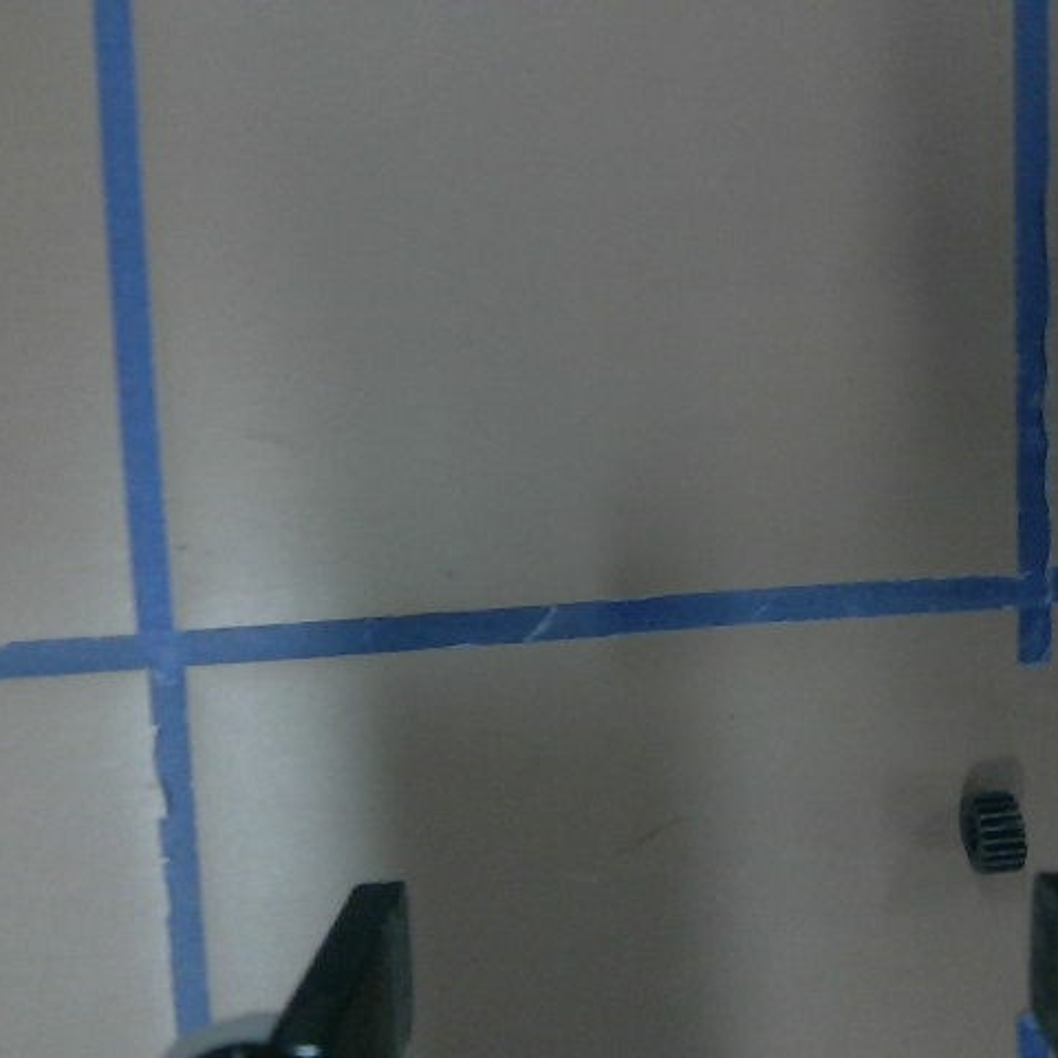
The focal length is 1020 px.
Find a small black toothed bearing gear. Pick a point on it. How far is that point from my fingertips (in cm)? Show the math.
Where the fingertips would meet: pixel (713, 899), depth: about 16.0 cm
Small black toothed bearing gear: pixel (992, 825), depth: about 29.1 cm
Forward = object depth - fingertip depth = 29.1 - 16.0 = 13.1 cm
Right of the fingertips: about 9.0 cm
Down from the fingertips: about 2.6 cm
Distance = sqrt(forward^2 + right^2 + down^2) = sqrt(13.1^2 + 9.0^2 + 2.6^2) = 16.1 cm
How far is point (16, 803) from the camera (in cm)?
28.0
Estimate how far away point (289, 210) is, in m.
0.271
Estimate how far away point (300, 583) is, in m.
0.279
